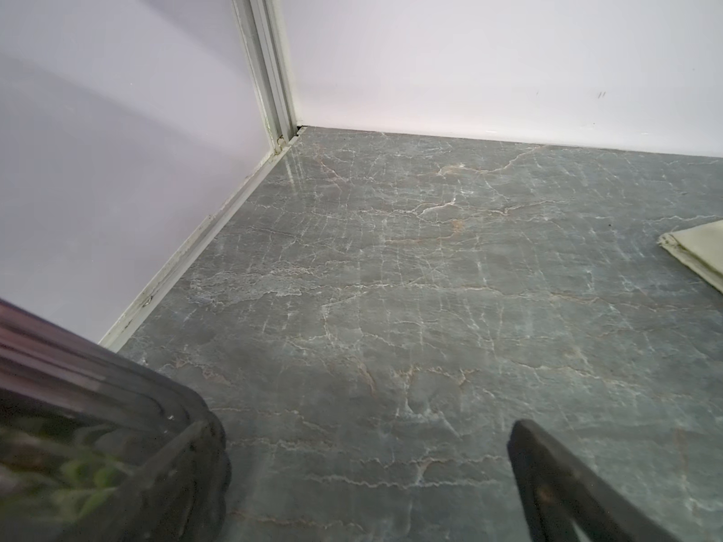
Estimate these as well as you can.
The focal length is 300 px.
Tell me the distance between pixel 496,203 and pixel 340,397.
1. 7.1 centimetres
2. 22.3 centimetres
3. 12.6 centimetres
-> 2
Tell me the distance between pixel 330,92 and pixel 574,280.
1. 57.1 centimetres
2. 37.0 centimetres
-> 2
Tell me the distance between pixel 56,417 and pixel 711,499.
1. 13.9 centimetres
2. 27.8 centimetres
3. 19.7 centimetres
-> 2
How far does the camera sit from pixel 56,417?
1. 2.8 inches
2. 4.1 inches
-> 2
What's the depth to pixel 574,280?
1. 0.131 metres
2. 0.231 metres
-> 2
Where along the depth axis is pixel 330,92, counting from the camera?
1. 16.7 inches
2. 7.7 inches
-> 1
